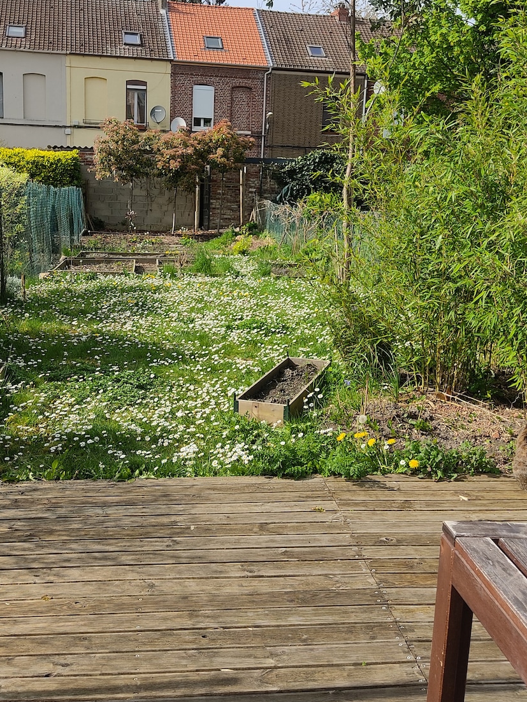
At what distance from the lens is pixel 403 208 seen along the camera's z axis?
195 inches

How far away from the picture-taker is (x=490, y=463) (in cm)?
412

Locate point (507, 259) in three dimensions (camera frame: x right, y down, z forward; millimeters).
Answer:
(1431, -544, 4018)

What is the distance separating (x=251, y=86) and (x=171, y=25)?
4152mm

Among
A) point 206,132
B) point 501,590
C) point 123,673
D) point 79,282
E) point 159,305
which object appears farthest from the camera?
point 206,132

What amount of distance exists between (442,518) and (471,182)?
222 cm

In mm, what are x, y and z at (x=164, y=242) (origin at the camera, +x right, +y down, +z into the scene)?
(-2664, -2927, 18030)

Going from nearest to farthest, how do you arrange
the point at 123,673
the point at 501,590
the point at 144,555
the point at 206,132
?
the point at 501,590 < the point at 123,673 < the point at 144,555 < the point at 206,132

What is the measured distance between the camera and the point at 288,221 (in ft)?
49.5

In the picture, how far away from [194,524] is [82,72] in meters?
24.6

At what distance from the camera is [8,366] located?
20.3ft

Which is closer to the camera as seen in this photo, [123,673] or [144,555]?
[123,673]

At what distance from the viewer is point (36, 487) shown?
3.62 meters

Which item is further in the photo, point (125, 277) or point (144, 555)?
point (125, 277)

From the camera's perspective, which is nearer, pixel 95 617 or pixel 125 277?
pixel 95 617

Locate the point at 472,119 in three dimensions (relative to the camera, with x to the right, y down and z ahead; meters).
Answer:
(1.54, -1.72, 4.95)

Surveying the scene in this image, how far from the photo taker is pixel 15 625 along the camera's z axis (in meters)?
2.44

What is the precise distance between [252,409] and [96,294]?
572 cm

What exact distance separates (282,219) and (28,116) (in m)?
13.9

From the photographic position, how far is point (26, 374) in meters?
6.09

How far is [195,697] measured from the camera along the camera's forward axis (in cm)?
215

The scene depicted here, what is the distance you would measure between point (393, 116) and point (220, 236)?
14.7m

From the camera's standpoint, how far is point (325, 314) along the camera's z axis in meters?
5.45
